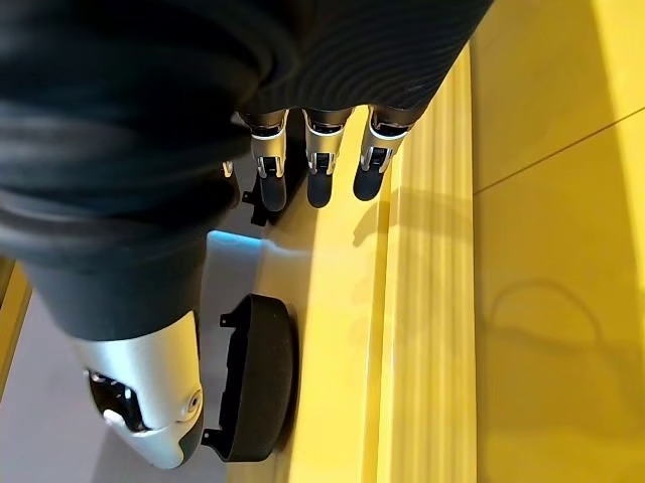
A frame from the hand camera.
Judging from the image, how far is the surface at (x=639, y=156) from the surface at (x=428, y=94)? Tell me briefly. approx 12 inches
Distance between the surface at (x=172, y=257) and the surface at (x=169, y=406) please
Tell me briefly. Estimated: 2 inches.
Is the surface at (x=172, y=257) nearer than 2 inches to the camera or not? No.
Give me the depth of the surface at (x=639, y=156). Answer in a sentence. It's about 10 inches away.
